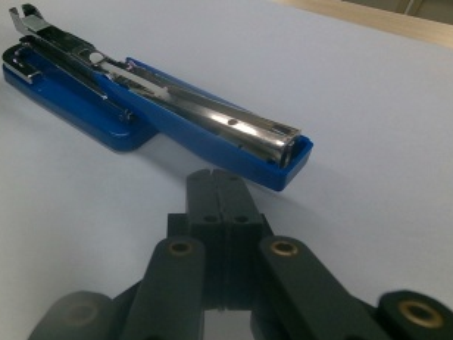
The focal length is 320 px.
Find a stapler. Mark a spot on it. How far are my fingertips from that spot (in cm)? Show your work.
Where the fingertips would meet: at (208, 194), depth ≈ 11.2 cm
Stapler: at (119, 99), depth ≈ 16.6 cm
Ahead = object depth - fingertip depth = 16.6 - 11.2 = 5.4 cm
Right of the fingertips ≈ -4.2 cm
Down from the fingertips ≈ -4.6 cm
Straight-line distance = sqrt(ahead^2 + right^2 + down^2) = sqrt(5.4^2 + (-4.2)^2 + (-4.6)^2) = 8.2 cm
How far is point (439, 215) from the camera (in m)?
0.143
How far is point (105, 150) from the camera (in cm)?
17.6
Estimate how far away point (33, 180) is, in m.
0.164
